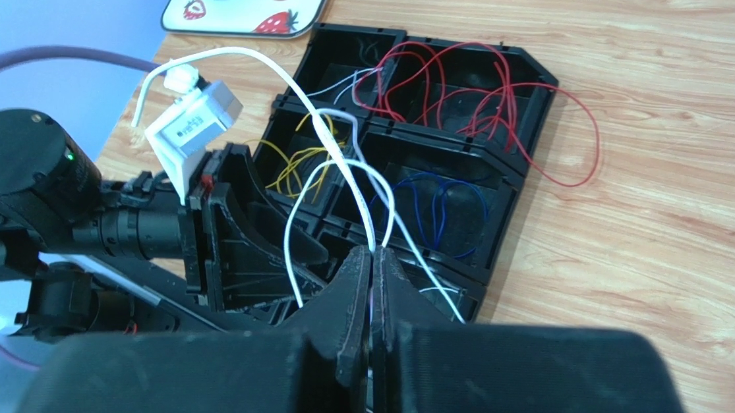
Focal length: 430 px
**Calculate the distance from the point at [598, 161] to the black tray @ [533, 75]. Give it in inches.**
4.5

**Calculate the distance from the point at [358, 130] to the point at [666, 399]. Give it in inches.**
17.7

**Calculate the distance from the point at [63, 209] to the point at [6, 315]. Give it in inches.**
11.4

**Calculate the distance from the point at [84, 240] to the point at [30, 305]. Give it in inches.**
10.2

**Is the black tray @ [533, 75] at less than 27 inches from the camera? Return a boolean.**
True

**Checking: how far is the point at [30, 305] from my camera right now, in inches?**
18.2

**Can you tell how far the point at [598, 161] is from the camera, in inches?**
17.7

